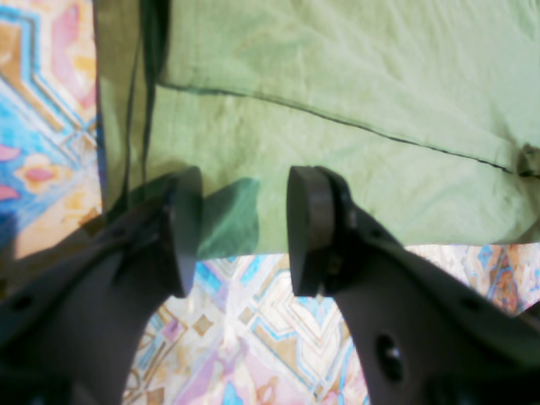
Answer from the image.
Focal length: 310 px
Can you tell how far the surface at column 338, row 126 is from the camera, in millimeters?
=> 167
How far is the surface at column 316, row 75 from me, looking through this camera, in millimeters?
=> 153
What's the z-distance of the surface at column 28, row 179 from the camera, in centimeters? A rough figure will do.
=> 10
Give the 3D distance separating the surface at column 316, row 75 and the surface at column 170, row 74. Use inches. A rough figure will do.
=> 3
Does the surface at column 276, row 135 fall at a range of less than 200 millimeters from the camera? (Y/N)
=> Y.
